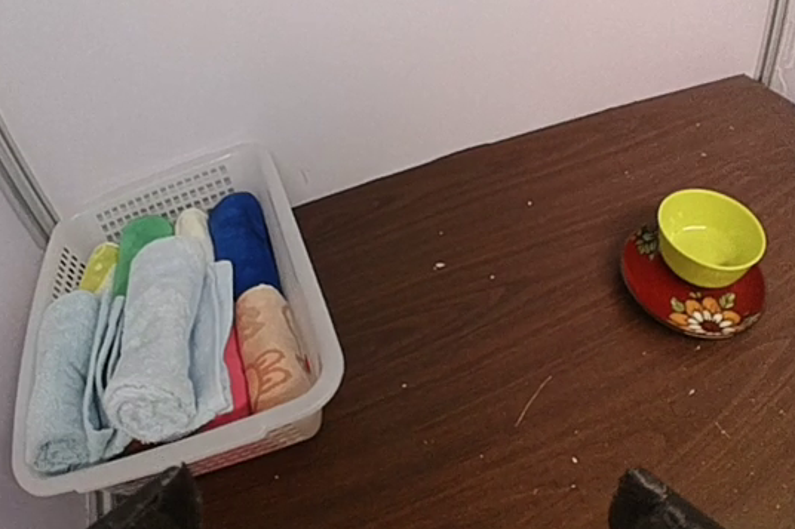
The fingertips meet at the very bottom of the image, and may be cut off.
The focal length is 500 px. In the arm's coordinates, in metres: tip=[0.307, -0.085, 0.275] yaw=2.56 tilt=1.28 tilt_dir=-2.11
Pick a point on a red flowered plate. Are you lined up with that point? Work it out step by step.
Red flowered plate: pixel (708, 313)
Where the gripper would land if it went straight down: below the picture
Gap right in the picture ≈ 0.256 m
Gap up in the picture ≈ 0.232 m
Picture right, in the arm's axes = (cos(yaw), sin(yaw)) = (cos(2.56), sin(2.56)) = (-0.836, 0.549)
Picture up, in the arm's axes = (-sin(yaw), cos(yaw)) = (-0.549, -0.836)
Move = gap right * picture right + gap up * picture up = 0.256 * (-0.836, 0.549) + 0.232 * (-0.549, -0.836) = (-0.341, -0.053) m
Goal = tip + move = (0.307, -0.085) + (-0.341, -0.053) = (-0.034, -0.138) m
Length of the move = sqrt((-0.341)^2 + (-0.053)^2) = 0.345 m
Lined up (within 0.02 m)? 0.345 >= 0.02, so no
